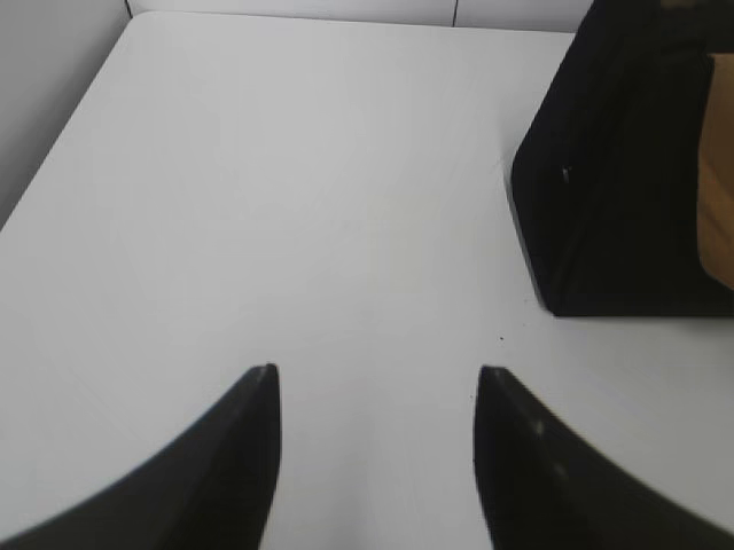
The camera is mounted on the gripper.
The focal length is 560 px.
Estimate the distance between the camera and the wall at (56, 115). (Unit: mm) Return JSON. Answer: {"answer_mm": 574}
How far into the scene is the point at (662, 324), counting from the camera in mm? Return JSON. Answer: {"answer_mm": 420}
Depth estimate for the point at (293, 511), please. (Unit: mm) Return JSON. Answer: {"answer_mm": 326}
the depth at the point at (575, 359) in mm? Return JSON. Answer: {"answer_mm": 399}
